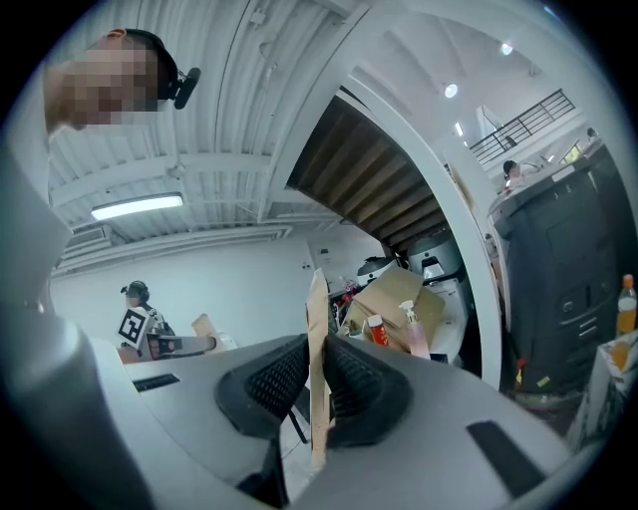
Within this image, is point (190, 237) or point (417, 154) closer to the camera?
point (417, 154)

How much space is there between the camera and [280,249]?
3.215 metres

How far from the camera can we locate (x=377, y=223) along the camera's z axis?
2.451 m

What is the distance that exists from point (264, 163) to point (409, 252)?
78.53 inches

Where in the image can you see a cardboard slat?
(317,349)

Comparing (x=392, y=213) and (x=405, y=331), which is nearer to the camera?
(x=405, y=331)

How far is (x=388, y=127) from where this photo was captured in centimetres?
66.6

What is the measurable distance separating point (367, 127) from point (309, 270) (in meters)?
2.811

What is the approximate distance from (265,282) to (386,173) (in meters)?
2.721

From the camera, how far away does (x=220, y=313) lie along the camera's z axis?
229.7 cm

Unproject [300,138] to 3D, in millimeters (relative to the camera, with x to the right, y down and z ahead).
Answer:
(-197, -1234, 1320)

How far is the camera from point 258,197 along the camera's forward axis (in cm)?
215.2

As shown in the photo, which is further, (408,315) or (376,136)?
(376,136)

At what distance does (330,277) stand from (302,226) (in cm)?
142.5

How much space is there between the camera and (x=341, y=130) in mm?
1338

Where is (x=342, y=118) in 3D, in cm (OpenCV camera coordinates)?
(23.0, -140.8, 118.5)

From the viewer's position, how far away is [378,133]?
128.6 centimetres

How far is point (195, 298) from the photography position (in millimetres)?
2161
